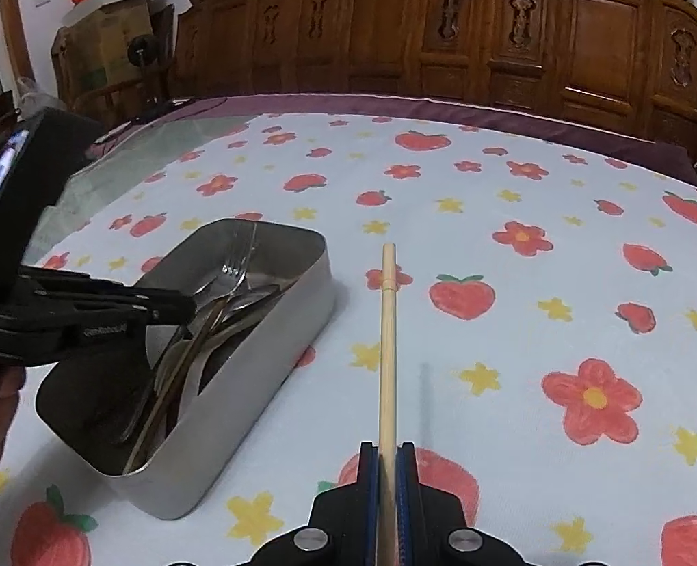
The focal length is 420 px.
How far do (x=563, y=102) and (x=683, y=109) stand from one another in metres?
0.37

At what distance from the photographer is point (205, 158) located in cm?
64.0

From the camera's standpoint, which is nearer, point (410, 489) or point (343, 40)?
point (410, 489)

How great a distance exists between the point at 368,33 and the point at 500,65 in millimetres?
459

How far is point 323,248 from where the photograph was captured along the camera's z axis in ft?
0.95

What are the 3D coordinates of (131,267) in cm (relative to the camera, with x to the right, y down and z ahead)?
(-23.0, -2.4, 40.8)

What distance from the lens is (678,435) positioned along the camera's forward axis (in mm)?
190

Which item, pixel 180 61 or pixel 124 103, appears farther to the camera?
pixel 180 61

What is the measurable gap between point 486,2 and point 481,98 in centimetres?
33.0

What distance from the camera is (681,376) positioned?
8.81 inches

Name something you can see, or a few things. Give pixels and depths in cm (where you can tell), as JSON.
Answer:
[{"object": "strawberry cloth", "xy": [594, 276], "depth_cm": 31.5}, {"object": "pale chopstick", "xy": [387, 358]}]

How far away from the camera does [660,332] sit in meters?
0.26

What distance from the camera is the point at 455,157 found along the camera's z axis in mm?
527

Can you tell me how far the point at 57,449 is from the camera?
0.23 meters

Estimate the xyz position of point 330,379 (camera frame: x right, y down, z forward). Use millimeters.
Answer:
(-12, 61, 261)

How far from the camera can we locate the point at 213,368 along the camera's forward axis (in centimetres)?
26.3

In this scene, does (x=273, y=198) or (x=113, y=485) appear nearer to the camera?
(x=113, y=485)

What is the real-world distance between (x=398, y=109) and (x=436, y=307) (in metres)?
0.97
